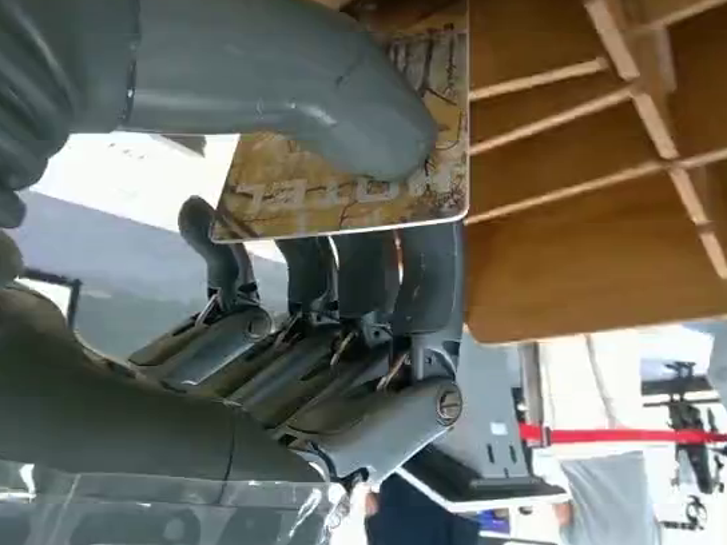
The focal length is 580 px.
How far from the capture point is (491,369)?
5.177 feet

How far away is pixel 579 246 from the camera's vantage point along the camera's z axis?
0.214 m

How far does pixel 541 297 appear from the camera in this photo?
21.7cm

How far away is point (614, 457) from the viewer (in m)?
2.269

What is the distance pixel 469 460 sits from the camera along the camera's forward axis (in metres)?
1.465

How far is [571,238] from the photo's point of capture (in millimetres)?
218

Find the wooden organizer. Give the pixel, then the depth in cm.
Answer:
(718, 148), 14.1 cm

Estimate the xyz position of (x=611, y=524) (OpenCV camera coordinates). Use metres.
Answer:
(0.975, 0.992, 2.181)

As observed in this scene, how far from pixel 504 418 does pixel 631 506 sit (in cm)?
109.6

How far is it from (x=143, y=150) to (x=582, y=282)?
243 mm

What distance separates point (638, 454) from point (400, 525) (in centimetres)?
102.5

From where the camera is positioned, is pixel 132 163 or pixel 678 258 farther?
pixel 132 163

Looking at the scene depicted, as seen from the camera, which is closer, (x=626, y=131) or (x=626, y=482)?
(x=626, y=131)

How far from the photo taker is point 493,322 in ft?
0.741

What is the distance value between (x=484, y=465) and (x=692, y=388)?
5.653 meters

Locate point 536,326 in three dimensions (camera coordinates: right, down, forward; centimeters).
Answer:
(6.6, 2.0, 21.4)

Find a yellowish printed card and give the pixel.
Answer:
(440, 108)

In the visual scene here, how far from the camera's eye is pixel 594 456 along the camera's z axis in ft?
7.485

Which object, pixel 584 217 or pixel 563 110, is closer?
pixel 563 110
